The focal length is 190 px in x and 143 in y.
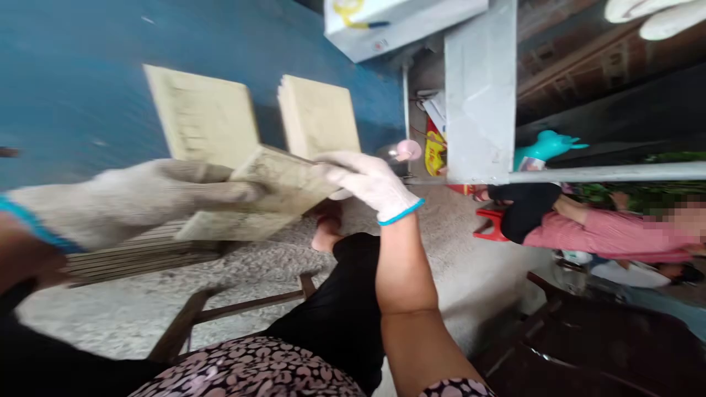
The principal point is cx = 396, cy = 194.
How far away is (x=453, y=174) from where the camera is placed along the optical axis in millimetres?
431

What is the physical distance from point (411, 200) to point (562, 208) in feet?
3.232

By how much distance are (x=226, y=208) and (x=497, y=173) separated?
0.437 meters

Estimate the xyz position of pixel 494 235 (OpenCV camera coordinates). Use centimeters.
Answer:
(59.3, 33.0, 112.7)

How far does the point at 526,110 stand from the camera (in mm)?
1094

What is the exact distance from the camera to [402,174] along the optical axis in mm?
604

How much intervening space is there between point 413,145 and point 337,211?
40.0 cm

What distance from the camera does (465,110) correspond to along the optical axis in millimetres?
388

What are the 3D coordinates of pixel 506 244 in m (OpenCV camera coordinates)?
(0.914, 0.549, 1.541)

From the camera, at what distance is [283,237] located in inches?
23.45

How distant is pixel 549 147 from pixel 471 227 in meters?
0.723

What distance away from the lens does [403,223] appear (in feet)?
0.780

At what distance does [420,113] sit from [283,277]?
1001 millimetres

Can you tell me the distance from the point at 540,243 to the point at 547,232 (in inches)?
3.54

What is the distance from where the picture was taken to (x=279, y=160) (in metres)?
0.184

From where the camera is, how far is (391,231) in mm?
243

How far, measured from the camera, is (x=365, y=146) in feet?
1.744

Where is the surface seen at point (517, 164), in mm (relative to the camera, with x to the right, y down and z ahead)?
(690, -222, 1062)
